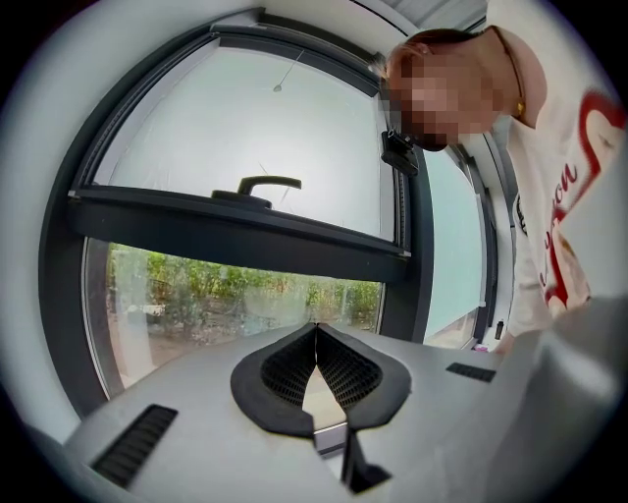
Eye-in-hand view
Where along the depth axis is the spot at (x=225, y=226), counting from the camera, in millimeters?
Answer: approx. 220 mm
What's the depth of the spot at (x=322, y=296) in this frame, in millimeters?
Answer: approx. 381 mm
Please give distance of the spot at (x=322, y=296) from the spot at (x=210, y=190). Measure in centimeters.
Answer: approx. 36.5 cm
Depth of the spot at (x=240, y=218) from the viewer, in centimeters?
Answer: approx. 22.0 cm
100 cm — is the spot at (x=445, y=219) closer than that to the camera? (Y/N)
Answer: Y
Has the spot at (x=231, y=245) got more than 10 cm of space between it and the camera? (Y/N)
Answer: Y
